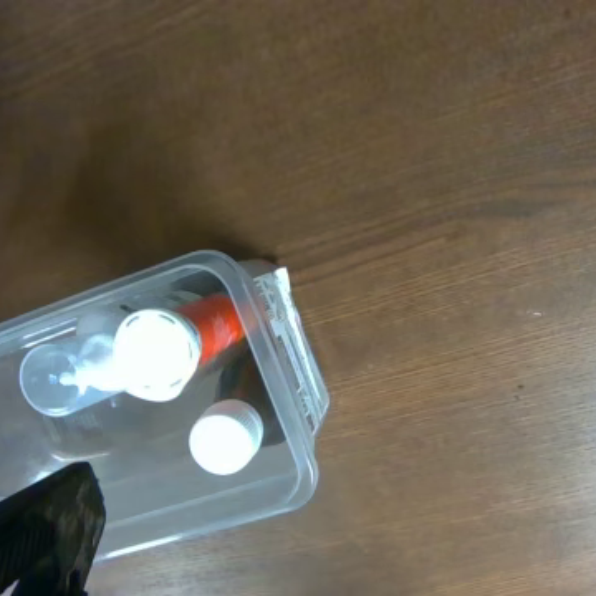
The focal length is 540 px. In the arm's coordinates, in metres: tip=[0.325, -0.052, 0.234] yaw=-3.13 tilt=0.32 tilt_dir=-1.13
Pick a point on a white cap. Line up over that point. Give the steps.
White cap: pixel (225, 437)
Where the gripper would land: (417, 296)
Gap right in the picture ≈ -0.081 m
Gap up in the picture ≈ -0.050 m
Picture right, in the arm's axes = (cos(yaw), sin(yaw)) = (cos(-3.13), sin(-3.13)) = (-1.000, -0.012)
Picture up, in the arm's axes = (-sin(yaw), cos(yaw)) = (0.012, -1.000)
Move = gap right * picture right + gap up * picture up = -0.081 * (-1.000, -0.012) + (-0.050) * (0.012, -1.000) = (0.080, 0.051) m
New position = tip + move = (0.325, -0.052) + (0.080, 0.051) = (0.405, -0.001) m
Distance to move = sqrt(0.080^2 + 0.051^2) = 0.095 m
Already lined up (within 0.02 m)? 0.095 >= 0.02, so no
